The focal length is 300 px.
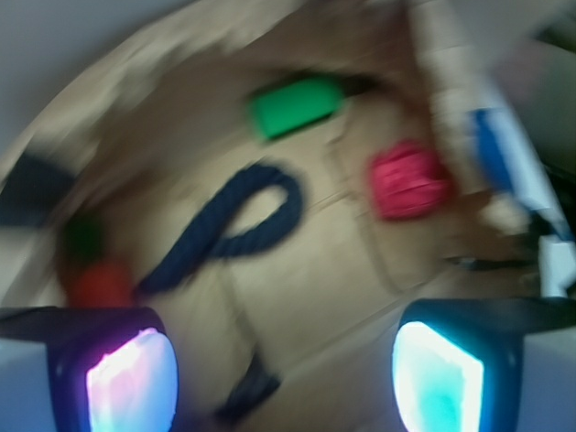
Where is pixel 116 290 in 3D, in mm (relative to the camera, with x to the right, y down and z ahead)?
(-108, 47, 183)

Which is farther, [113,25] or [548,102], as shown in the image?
[548,102]

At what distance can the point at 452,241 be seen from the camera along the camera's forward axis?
0.21 m

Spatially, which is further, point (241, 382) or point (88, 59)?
point (241, 382)

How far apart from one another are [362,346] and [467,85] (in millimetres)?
169

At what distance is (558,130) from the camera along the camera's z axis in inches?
15.26

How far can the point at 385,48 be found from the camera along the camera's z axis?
0.545 ft

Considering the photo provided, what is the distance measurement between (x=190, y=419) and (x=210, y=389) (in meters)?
0.02

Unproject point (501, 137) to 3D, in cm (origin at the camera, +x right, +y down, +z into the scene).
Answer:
(9.7, -3.6, 13.5)

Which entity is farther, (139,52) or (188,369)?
(188,369)

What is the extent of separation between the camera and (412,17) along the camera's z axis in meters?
0.14

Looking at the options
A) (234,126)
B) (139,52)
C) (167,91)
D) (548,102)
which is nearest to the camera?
(139,52)

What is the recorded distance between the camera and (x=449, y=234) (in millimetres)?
219

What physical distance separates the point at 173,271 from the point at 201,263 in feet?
0.09

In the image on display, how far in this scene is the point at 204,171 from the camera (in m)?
0.22

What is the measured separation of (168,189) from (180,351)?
11.0 centimetres

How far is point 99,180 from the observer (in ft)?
0.64

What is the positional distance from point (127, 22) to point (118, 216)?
0.12 m

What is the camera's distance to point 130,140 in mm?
189

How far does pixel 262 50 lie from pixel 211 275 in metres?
0.15

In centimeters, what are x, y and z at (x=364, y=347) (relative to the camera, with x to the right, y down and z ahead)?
(5.4, 9.1, 20.8)

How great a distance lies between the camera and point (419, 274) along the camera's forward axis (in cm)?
21.9

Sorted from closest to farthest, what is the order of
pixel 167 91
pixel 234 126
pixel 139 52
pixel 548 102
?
pixel 139 52
pixel 167 91
pixel 234 126
pixel 548 102
